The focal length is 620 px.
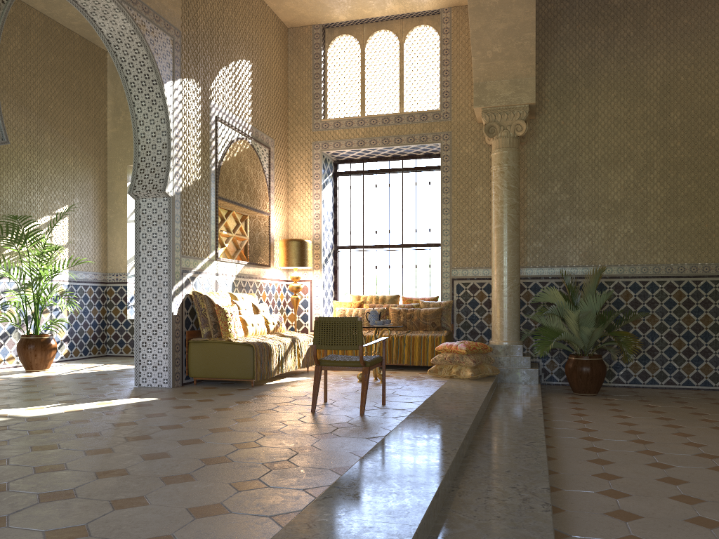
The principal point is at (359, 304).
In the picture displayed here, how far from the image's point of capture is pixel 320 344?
310 inches

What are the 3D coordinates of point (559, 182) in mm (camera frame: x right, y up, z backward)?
(4261, 2596, -13214)

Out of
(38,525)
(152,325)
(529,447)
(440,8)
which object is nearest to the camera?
(38,525)

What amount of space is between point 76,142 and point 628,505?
14.6 m

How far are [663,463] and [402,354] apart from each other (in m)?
6.51

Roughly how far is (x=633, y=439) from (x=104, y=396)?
7380 millimetres

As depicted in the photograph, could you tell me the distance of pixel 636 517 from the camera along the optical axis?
5.04 meters

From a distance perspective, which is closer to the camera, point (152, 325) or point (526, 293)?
point (152, 325)

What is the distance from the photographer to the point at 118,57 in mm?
9670

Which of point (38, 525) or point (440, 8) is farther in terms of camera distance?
point (440, 8)

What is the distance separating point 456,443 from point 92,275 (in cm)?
1247

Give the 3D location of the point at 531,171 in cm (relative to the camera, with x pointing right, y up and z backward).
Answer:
(371, 285, -1337)

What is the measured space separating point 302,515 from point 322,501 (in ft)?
1.01

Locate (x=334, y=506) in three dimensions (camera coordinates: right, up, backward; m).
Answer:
(-0.17, -1.36, -4.19)

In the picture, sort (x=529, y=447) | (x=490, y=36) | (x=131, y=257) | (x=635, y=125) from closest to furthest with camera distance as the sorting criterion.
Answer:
(x=529, y=447) → (x=490, y=36) → (x=635, y=125) → (x=131, y=257)

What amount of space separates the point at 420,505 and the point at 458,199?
34.2 ft

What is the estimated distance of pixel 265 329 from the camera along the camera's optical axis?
11710 millimetres

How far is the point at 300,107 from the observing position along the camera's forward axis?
14.8 meters

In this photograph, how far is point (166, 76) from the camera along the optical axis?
32.7 ft

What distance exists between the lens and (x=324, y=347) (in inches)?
309

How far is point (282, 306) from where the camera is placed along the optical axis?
1457cm

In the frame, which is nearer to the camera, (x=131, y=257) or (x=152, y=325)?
(x=152, y=325)

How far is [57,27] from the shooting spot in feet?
47.9
